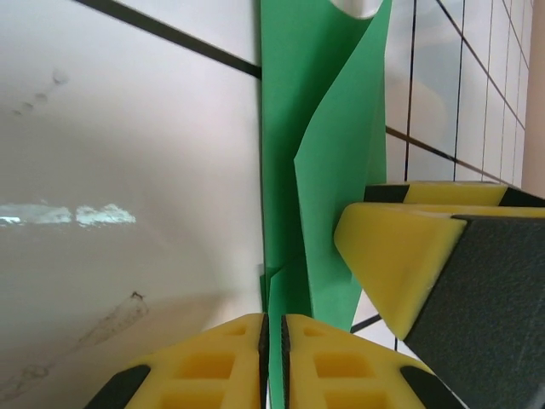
> How far left/right, up/down and in/out from the fingertips is the green paper sheet at (x=322, y=145)?
A) 1.5 cm to the right, 4.2 cm up, 3.8 cm forward B) 1.5 cm to the right, 4.2 cm down, 3.8 cm forward
A
